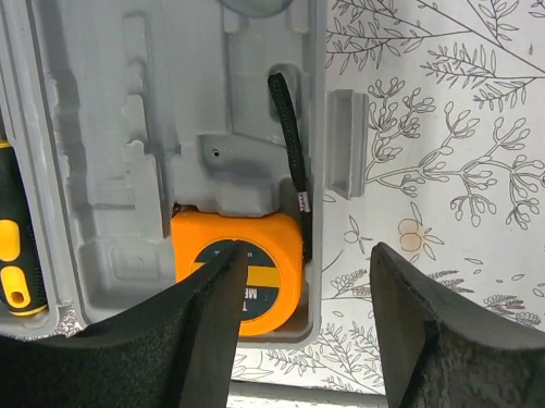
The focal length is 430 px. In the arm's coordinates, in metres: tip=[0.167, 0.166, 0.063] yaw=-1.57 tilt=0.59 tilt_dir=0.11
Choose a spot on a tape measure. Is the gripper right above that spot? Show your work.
Tape measure: at (200, 234)
Where the gripper would land: (315, 214)
Error right in the picture ~ -0.050 m
Error up in the picture ~ -0.007 m
Picture right, in the arm's axes = (cos(yaw), sin(yaw)) = (cos(-1.57), sin(-1.57)) = (0.001, -1.000)
Picture up, in the arm's axes = (-sin(yaw), cos(yaw)) = (1.000, 0.001)
Move = error right * picture right + error up * picture up = -0.050 * (0.001, -1.000) + (-0.007) * (1.000, 0.001) = (-0.007, 0.050) m
Target = tip + move = (0.167, 0.166) + (-0.007, 0.050) = (0.160, 0.216) m
Length of the move = sqrt((-0.007)**2 + 0.050**2) = 0.050 m
Lined up (within 0.02 m)? 0.050 >= 0.02, so no
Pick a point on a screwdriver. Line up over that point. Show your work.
Screwdriver: at (12, 250)
Where the gripper would land: (315, 214)
Error right in the picture ~ -0.139 m
Error up in the picture ~ -0.017 m
Picture right, in the arm's axes = (cos(yaw), sin(yaw)) = (cos(-1.57), sin(-1.57)) = (0.001, -1.000)
Picture up, in the arm's axes = (-sin(yaw), cos(yaw)) = (1.000, 0.001)
Move = error right * picture right + error up * picture up = -0.139 * (0.001, -1.000) + (-0.017) * (1.000, 0.001) = (-0.017, 0.139) m
Target = tip + move = (0.167, 0.166) + (-0.017, 0.139) = (0.150, 0.305) m
Length of the move = sqrt((-0.017)**2 + 0.139**2) = 0.140 m
Lined up already (within 0.02 m)? 0.140 >= 0.02, so no
